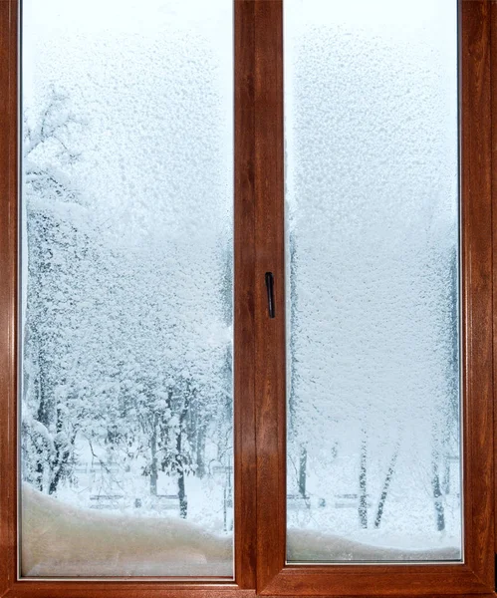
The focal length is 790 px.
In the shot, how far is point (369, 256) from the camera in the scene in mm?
2010

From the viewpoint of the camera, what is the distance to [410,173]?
2.02 meters

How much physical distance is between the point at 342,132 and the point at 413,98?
0.21 m

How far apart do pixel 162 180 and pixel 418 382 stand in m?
0.83

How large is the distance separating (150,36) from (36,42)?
295 mm

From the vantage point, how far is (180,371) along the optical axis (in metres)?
2.00

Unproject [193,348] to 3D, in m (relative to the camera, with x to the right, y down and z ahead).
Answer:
(-0.14, 0.12, 2.00)

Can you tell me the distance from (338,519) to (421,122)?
103 cm

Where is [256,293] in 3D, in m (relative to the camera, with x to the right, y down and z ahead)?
(0.02, -0.01, 1.99)

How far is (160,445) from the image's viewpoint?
200 centimetres

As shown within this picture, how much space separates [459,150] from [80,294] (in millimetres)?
1032

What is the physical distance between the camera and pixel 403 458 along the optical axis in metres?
2.00

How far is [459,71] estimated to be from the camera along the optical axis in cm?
203

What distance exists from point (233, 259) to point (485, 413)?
2.43 ft

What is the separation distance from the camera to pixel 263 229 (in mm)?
1995

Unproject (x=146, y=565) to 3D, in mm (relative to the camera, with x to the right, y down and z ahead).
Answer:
(-255, 670, 1995)

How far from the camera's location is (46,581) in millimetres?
1977

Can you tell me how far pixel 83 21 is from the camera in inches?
80.4
